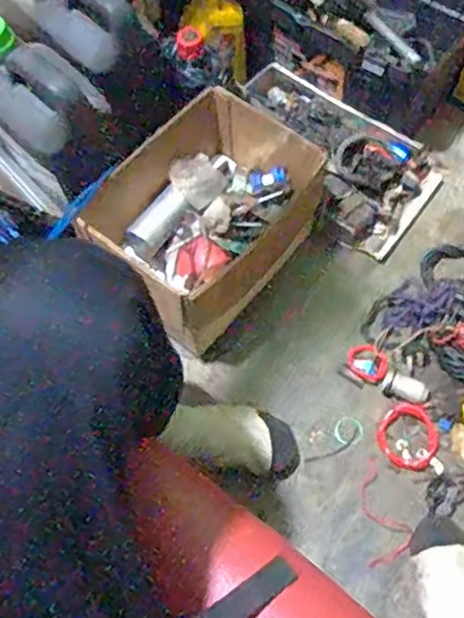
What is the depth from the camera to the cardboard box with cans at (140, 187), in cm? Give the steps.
Edges: (157, 309), (319, 147)
Actual size parallel to the image plane ≈ 32.7 cm
Size in pixels = √((319 - 157)² + (309 - 147)²) = 229 px
Focal length ≈ 610 px
Depth = focal length × actual size / size in pixels = 610 × 32.7 / 229 = 87.1 cm
